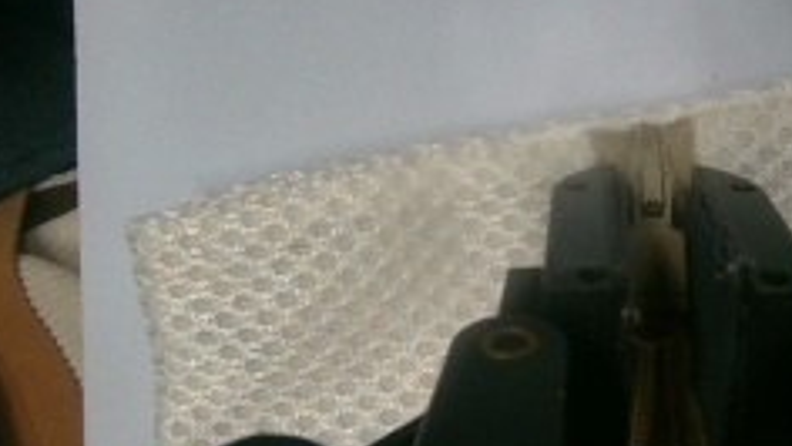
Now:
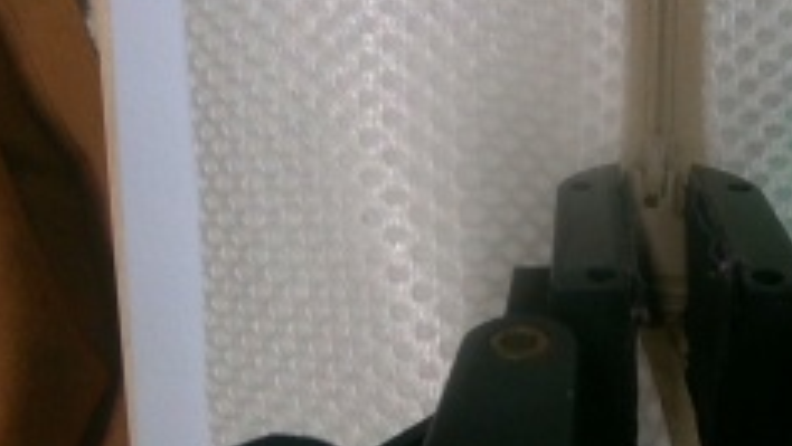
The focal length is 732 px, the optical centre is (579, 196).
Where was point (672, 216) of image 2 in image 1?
moved
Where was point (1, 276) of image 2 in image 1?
out of view
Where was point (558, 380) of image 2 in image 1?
on the gripper
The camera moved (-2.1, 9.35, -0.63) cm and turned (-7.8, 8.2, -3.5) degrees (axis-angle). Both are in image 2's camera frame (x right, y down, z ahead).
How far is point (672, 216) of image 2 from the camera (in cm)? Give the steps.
Match in image 1: it moved, so can't triangulate
Estimated depth: about 10.2 cm
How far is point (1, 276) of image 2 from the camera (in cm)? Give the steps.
Match in image 1: out of view, so can't triangulate
Estimated depth: about 16.6 cm
